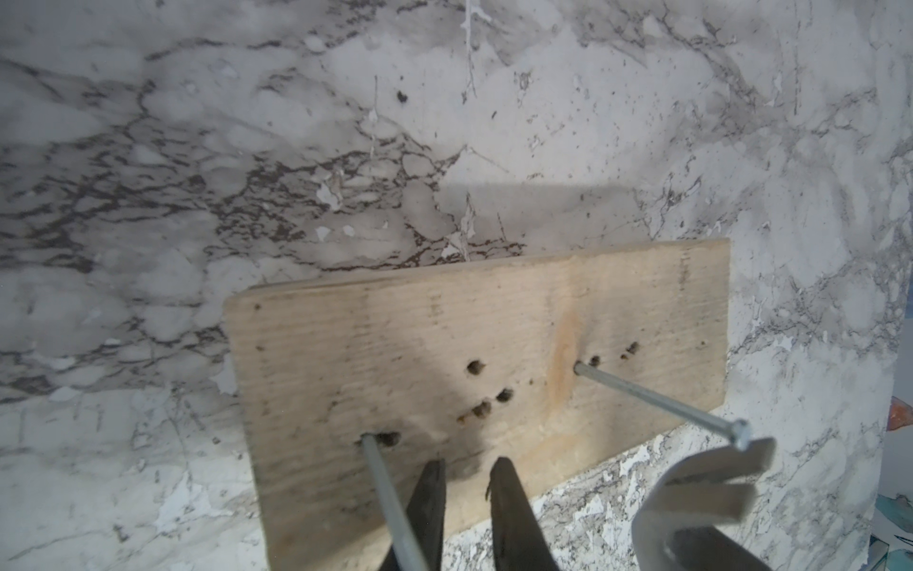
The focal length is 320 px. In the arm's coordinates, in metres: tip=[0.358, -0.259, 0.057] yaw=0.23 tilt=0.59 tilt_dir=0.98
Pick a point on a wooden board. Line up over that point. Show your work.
Wooden board: at (356, 349)
Where the gripper would land: (461, 472)
Error right in the image ≈ -0.029 m
Error up in the image ≈ 0.038 m
Image right, in the arm's axes = (cos(yaw), sin(yaw)) = (cos(0.23), sin(0.23)) = (0.974, 0.228)
Image up, in the arm's axes = (-sin(yaw), cos(yaw)) = (-0.228, 0.974)
Move = error right · image right + error up · image up = -0.029 · (0.974, 0.228) + 0.038 · (-0.228, 0.974) = (-0.037, 0.030) m
Goal = tip + move = (0.358, -0.259) + (-0.037, 0.030) = (0.321, -0.229) m
Length of the move = √((-0.037)² + 0.030²) = 0.048 m
Lined up before the move (within 0.02 m)? 0.048 ≥ 0.02, so no
